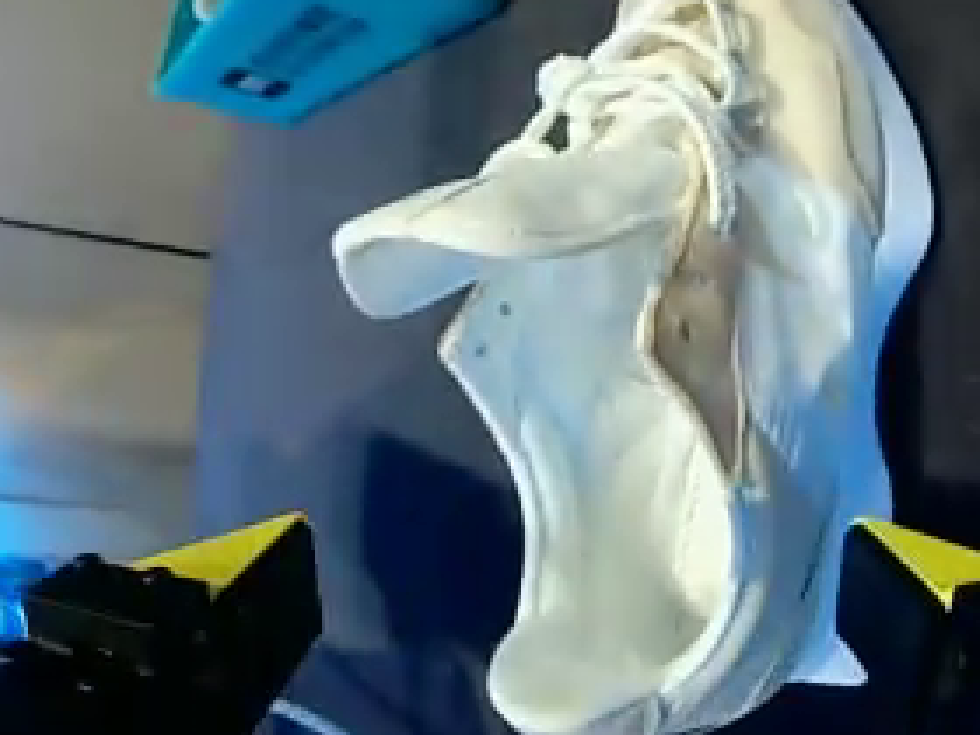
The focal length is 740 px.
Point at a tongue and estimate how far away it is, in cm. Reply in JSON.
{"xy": [537, 204], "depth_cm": 14.9}
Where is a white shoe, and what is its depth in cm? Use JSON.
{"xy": [684, 274], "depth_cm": 16.8}
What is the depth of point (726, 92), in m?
0.206
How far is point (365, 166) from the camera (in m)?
0.532
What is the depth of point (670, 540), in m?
0.207
